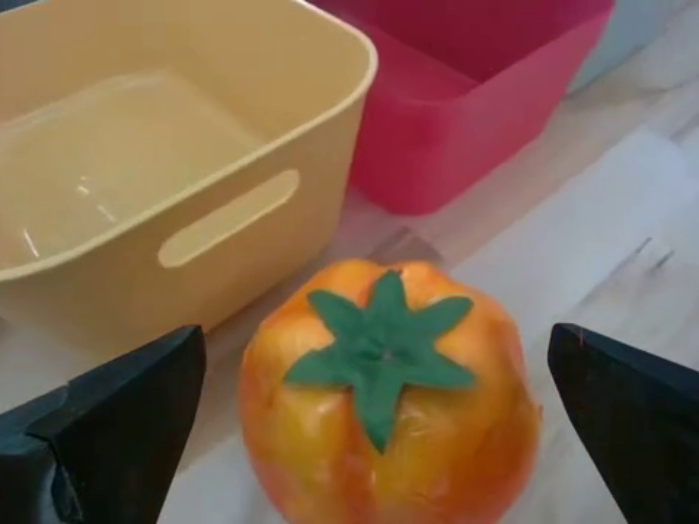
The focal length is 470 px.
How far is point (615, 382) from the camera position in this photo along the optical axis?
0.282 ft

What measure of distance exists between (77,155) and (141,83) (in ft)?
0.207

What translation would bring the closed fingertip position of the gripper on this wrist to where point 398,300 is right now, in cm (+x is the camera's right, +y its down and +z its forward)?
(0.6, -1.0, 1.1)

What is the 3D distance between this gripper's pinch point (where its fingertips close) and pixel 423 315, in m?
0.015

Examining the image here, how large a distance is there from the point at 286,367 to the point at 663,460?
0.074 m

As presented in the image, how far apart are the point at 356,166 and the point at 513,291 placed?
0.085 metres

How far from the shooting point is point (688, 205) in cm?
22.4

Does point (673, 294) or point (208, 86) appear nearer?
point (673, 294)

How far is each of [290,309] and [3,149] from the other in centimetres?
21.2

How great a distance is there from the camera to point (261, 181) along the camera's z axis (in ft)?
0.426

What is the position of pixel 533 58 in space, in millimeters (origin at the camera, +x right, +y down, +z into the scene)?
(68, -75, 177)

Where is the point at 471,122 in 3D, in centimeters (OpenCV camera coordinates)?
(4.5, -5.2, 17.7)

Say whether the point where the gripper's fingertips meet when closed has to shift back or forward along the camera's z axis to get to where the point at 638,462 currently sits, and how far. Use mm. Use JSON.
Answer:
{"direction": "back", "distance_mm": 28}

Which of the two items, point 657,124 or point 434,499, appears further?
point 657,124

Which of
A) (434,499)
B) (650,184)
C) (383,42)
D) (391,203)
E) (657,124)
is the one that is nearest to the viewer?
(434,499)

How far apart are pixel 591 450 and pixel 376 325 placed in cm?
5.1

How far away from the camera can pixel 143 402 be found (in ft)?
0.258

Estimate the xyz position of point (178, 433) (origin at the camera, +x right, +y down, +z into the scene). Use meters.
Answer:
(-0.034, 0.034, 0.092)

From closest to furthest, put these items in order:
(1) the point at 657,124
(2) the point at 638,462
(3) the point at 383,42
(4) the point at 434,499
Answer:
1. (2) the point at 638,462
2. (4) the point at 434,499
3. (1) the point at 657,124
4. (3) the point at 383,42

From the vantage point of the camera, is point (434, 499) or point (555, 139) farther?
point (555, 139)

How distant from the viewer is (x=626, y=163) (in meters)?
0.242

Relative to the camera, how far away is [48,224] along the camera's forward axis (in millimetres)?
206

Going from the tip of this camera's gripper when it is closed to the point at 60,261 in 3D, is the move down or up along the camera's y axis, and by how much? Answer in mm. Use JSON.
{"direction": "up", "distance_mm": 20}

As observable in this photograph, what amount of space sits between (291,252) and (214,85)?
12.4cm

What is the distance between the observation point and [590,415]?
0.306ft

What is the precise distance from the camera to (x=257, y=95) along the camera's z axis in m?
0.220

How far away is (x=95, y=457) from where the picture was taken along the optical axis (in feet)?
0.217
